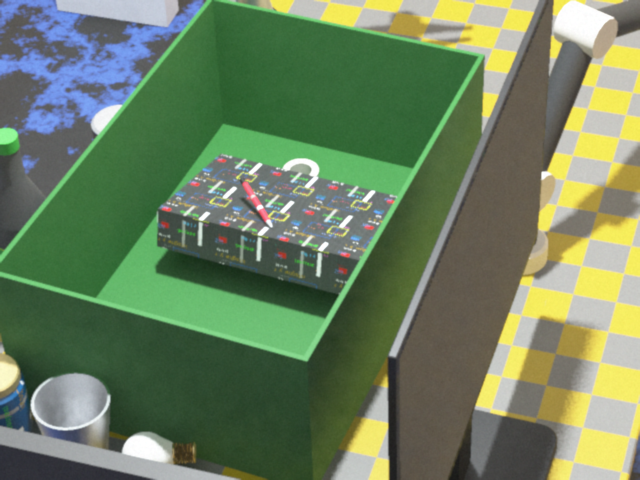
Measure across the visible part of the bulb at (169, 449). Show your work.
True size ≈ 8.0 cm
Edges: (127, 441), (195, 455)
Apparent size = √((195 − 127)² + (455 − 441)²) = 69 px
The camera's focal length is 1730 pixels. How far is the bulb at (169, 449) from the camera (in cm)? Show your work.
Depth = focal length × true size / apparent size = 1730 × 8.0 / 69 = 200.6 cm
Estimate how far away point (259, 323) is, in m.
2.22
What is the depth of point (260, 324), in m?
2.21
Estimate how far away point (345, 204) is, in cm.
228.1
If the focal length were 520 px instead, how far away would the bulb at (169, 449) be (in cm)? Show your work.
Depth = focal length × true size / apparent size = 520 × 8.0 / 69 = 60.3 cm
